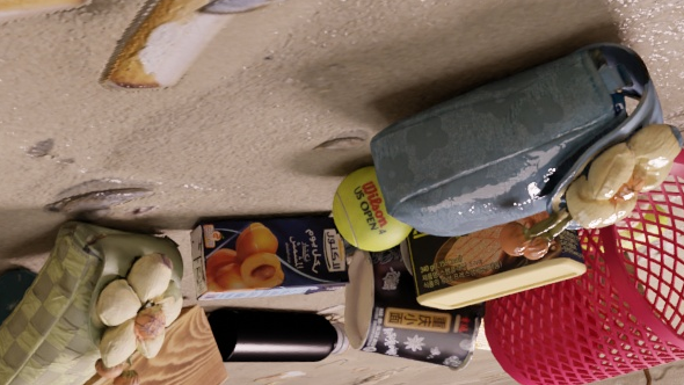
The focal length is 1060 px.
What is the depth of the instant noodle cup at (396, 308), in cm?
105.6
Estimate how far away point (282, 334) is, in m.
1.280
